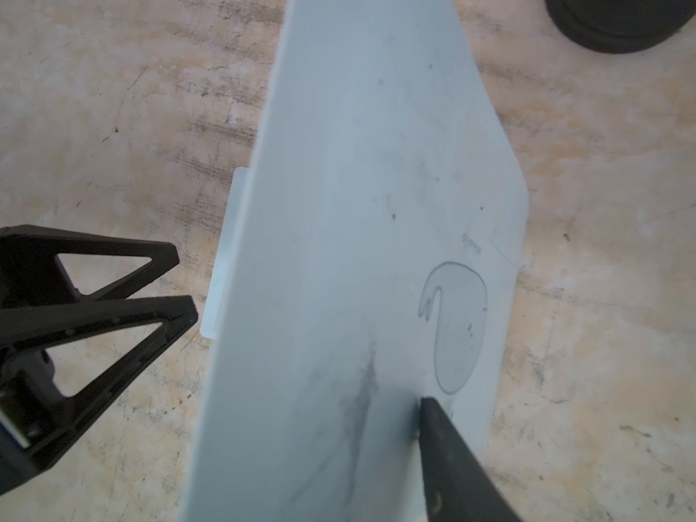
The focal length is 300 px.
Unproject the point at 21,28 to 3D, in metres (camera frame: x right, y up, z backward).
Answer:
(-0.365, 0.243, -0.338)

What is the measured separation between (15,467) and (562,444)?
30.3cm

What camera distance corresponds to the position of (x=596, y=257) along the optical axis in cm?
22.4

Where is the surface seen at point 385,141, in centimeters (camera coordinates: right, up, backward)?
(0.9, 2.6, -7.0)

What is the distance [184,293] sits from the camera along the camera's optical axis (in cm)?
28.0

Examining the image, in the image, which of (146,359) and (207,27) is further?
(207,27)

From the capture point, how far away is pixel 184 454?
0.27 meters

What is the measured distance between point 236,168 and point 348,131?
0.25m

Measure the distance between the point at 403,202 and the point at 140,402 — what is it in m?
0.31

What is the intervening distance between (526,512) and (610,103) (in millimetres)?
299

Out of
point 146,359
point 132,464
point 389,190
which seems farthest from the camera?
point 132,464

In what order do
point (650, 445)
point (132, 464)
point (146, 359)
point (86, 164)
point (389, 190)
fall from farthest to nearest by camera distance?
point (86, 164), point (132, 464), point (650, 445), point (146, 359), point (389, 190)

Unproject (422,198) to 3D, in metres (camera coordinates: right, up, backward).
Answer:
(0.022, 0.017, -0.088)

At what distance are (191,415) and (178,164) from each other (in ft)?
0.70

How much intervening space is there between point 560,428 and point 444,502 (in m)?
0.21

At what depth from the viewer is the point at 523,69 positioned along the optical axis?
242 mm

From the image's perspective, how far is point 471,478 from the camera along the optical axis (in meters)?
0.07

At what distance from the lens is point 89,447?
0.938 feet

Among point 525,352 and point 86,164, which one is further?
point 86,164

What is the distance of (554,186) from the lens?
0.23 metres

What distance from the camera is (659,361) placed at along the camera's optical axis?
0.699ft

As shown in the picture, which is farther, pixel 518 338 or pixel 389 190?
pixel 518 338

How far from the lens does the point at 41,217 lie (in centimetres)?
31.3
